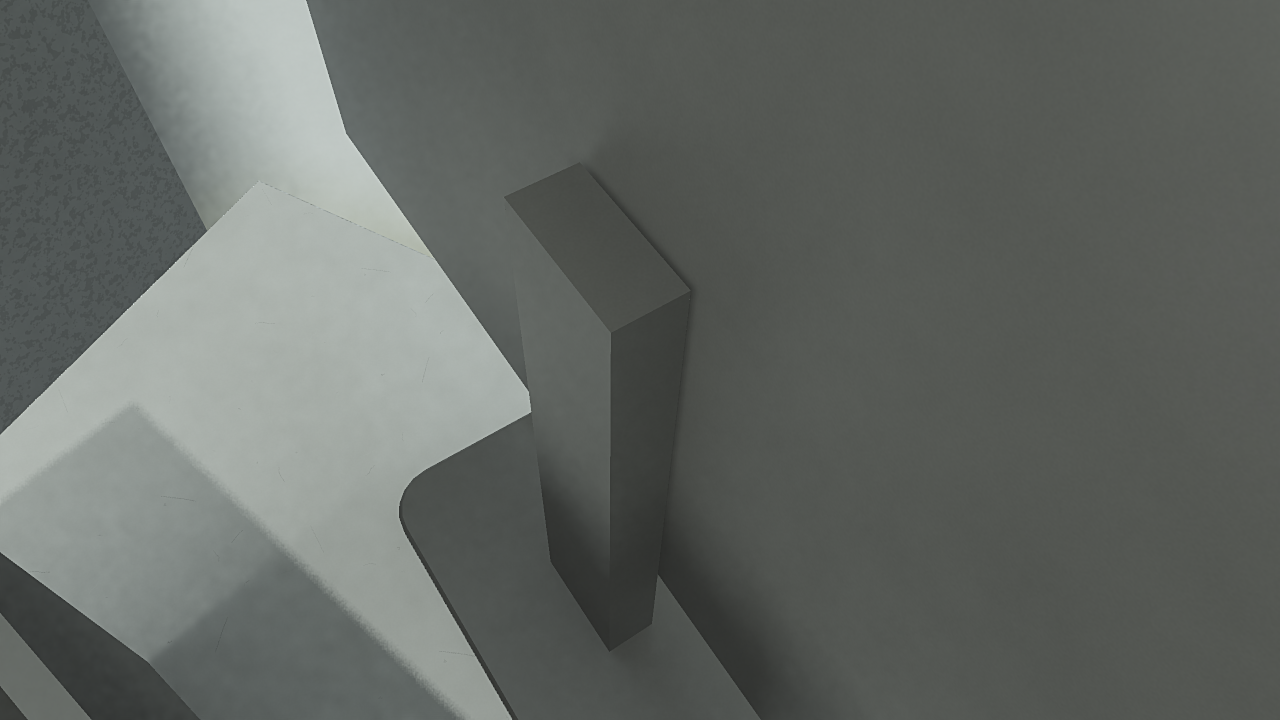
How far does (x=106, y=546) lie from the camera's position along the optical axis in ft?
1.664

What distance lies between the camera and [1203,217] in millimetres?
120

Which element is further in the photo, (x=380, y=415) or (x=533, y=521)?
(x=380, y=415)

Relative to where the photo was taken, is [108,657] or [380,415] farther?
[380,415]

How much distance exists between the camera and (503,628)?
479 mm

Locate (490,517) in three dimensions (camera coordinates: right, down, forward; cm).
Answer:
(-7.8, 8.2, 51.1)

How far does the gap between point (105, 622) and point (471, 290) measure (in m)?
0.245

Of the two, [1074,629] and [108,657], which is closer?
[1074,629]

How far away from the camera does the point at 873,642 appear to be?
0.873 ft

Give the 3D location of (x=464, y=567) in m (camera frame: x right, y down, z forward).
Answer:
(-0.089, 0.105, 0.496)

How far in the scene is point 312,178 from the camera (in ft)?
4.822

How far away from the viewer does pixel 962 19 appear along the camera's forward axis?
0.138 m

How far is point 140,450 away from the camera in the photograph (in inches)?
21.19

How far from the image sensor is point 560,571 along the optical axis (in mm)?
487

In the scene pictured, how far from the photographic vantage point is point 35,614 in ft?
1.025

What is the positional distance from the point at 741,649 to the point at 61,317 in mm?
557

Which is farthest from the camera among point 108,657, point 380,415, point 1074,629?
point 380,415

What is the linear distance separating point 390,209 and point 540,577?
1.051 meters

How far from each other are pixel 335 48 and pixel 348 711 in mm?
326

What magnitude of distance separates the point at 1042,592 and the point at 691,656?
308mm

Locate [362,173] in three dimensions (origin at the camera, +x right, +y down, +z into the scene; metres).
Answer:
(-0.419, -0.281, 1.478)

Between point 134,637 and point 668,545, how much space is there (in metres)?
0.281

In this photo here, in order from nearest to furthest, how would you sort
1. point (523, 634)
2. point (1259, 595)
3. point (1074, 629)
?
1. point (1259, 595)
2. point (1074, 629)
3. point (523, 634)
